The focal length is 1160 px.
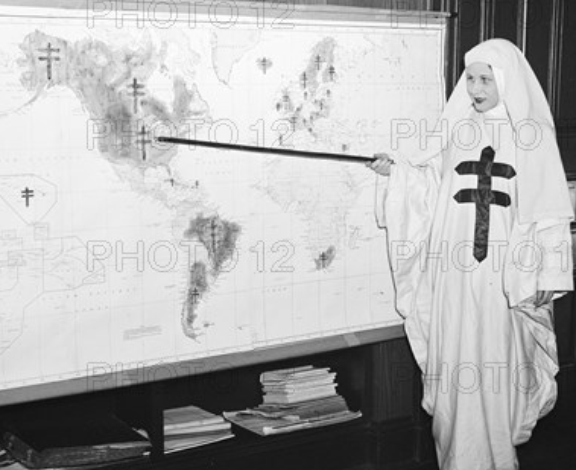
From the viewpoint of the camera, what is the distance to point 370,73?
364cm

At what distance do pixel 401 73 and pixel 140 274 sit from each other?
1.12m

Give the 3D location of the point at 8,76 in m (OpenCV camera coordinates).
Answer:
(-0.71, -0.40, 2.92)

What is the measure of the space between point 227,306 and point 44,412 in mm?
679

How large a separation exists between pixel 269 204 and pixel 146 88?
0.55 m

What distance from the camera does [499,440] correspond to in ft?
12.0

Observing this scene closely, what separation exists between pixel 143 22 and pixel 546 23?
1.65 meters

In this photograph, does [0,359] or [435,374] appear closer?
[0,359]

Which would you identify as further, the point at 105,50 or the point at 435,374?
the point at 435,374

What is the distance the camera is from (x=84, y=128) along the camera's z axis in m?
3.06

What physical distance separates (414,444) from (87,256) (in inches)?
57.3

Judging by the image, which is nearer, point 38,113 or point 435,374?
point 38,113

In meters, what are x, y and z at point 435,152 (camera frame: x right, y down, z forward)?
(0.47, -0.26, 3.70)

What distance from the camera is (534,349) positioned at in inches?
147

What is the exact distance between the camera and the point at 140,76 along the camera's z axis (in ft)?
10.3

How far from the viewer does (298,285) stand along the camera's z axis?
356 centimetres

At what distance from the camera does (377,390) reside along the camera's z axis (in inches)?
153

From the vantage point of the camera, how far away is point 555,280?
3.54m

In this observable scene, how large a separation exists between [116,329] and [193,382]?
0.69 m

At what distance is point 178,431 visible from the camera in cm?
354

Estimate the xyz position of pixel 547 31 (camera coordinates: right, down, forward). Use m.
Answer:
(0.92, -0.72, 4.15)
